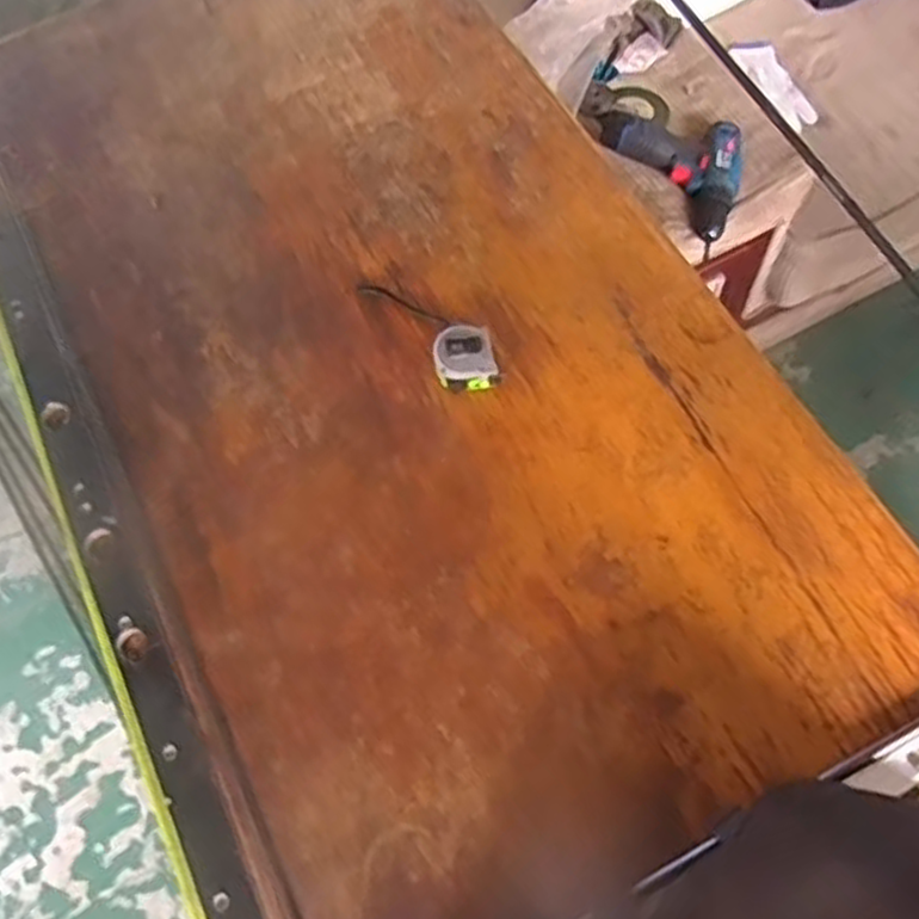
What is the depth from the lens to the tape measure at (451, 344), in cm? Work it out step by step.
Edge pixels: (378, 284), (472, 391)
Physical size parallel to the image plane ≈ 13.5 cm
Size in the image = √((472 − 378)² + (391 − 284)²) = 142 px
Focal length ≈ 840 px
Distance from the camera = focal length × physical size ÷ size in the image = 840 × 13.5 ÷ 142 = 79.9 cm
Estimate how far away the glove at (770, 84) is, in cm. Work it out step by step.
Edge pixels: (744, 43), (814, 125)
Physical size parallel to the image plane ≈ 17.9 cm
Size in the image = √((814 − 744)² + (125 − 43)²) = 108 px
Distance from the camera = focal length × physical size ÷ size in the image = 840 × 17.9 ÷ 108 = 139.2 cm
